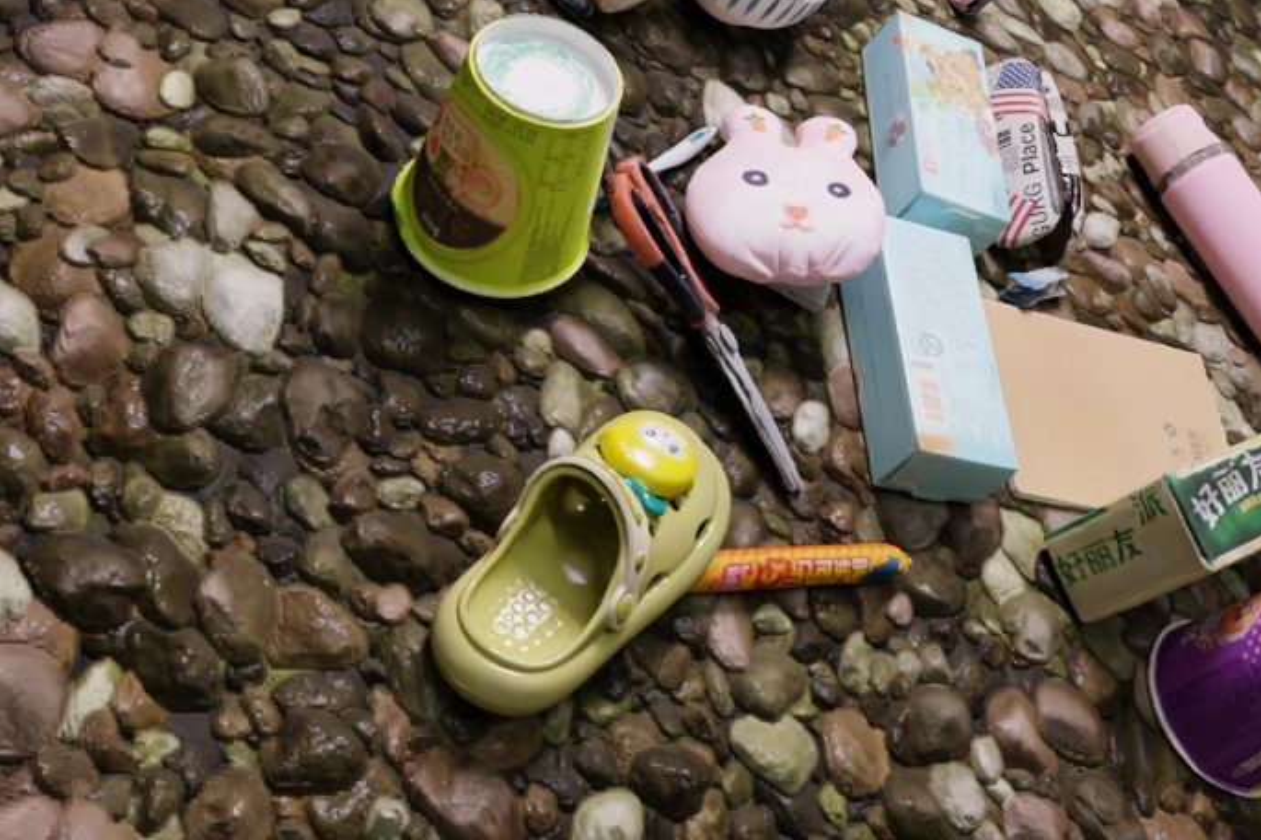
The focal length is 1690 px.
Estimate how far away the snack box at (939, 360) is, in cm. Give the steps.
Edges: (897, 218), (950, 502)
True span ≈ 17.6 cm
Span in pixels = √((950 - 897)² + (502 - 218)²) = 289 px
Depth = focal length · true span / span in pixels = 1690 · 17.6 / 289 = 102.9 cm
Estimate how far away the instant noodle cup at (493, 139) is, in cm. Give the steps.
Edges: (589, 33), (452, 287)
True span ≈ 15.2 cm
Span in pixels = √((589 - 452)² + (287 - 33)²) = 289 px
Depth = focal length · true span / span in pixels = 1690 · 15.2 / 289 = 88.9 cm
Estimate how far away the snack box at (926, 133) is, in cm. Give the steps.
Edges: (934, 24), (973, 254)
True span ≈ 16.2 cm
Span in pixels = √((973 - 934)² + (254 - 24)²) = 233 px
Depth = focal length · true span / span in pixels = 1690 · 16.2 / 233 = 117.5 cm
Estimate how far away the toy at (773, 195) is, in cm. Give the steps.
Edges: (682, 210), (886, 210)
True span ≈ 12.4 cm
Span in pixels = 886 - 682 = 204 px
Depth = focal length · true span / span in pixels = 1690 · 12.4 / 204 = 102.7 cm
